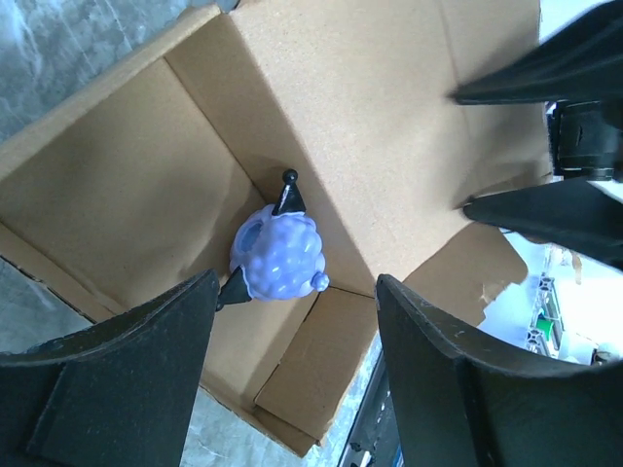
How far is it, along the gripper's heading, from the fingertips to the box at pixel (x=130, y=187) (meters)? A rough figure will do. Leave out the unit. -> 0.04
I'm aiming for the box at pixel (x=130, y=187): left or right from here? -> left
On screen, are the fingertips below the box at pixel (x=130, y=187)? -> yes
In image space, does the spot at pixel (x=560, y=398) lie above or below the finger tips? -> below
